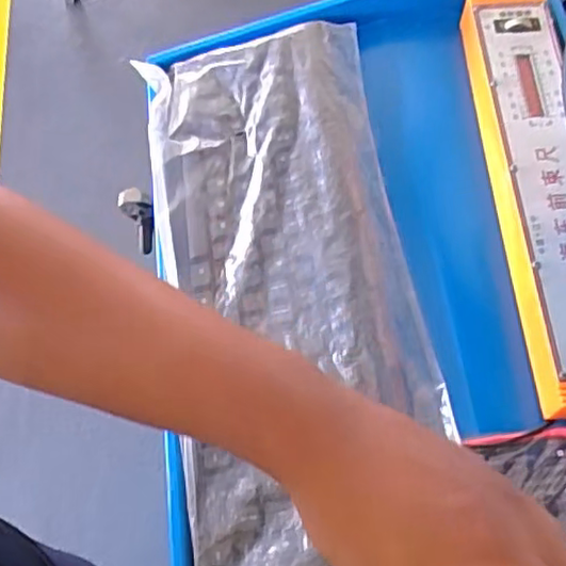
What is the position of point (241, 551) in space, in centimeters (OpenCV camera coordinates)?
(-2.5, 16.6, 40.2)

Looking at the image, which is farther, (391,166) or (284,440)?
(391,166)

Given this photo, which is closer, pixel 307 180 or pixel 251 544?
pixel 251 544

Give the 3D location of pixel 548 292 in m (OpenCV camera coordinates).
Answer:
(0.169, 0.007, 0.427)

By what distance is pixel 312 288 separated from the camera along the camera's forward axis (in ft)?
1.531

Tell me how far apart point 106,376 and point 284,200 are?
227mm

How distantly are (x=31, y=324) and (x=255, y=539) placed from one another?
19.4 centimetres

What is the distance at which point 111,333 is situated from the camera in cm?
30.8

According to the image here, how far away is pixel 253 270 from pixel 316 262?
46mm

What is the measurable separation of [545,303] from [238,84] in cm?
29.5

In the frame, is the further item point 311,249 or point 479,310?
point 479,310

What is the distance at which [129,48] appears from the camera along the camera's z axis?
192.1cm

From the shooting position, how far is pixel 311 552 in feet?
1.273

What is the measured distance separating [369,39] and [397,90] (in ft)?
0.209

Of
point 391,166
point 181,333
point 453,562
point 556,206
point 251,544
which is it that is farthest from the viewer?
point 391,166

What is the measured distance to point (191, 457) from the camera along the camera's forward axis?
0.432 m

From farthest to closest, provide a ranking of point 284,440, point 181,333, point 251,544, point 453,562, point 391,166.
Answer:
point 391,166 > point 251,544 > point 181,333 > point 284,440 > point 453,562

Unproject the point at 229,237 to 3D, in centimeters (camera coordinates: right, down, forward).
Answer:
(-3.9, -3.2, 49.9)

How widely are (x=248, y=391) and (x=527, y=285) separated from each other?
0.757 ft

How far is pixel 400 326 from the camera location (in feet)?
1.456

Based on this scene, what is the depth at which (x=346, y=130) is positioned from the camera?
530 millimetres

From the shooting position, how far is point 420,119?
686 mm

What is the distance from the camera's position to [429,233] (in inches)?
30.01
